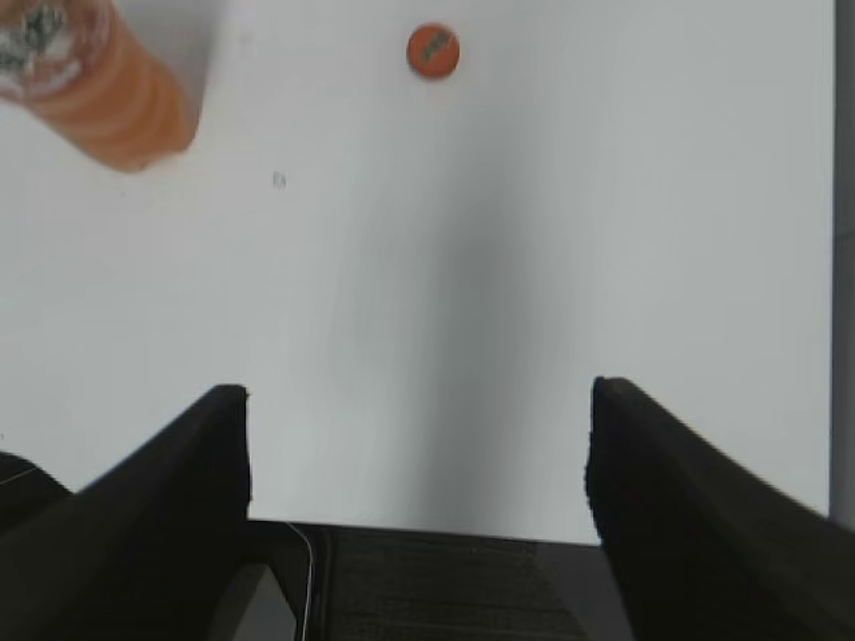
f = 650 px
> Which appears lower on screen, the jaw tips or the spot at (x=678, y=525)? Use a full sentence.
In the camera image, the spot at (x=678, y=525) appears lower than the jaw tips.
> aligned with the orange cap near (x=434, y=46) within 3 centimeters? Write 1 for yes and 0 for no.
0
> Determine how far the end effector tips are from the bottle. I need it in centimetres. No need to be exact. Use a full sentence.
The separation between the fingertips and the bottle measures 20 centimeters.
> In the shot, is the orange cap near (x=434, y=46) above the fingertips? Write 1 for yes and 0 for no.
1.
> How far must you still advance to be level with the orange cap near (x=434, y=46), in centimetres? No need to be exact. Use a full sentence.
The remaining forward travel before the fingers are even with the orange cap near (x=434, y=46) is 29 centimeters.
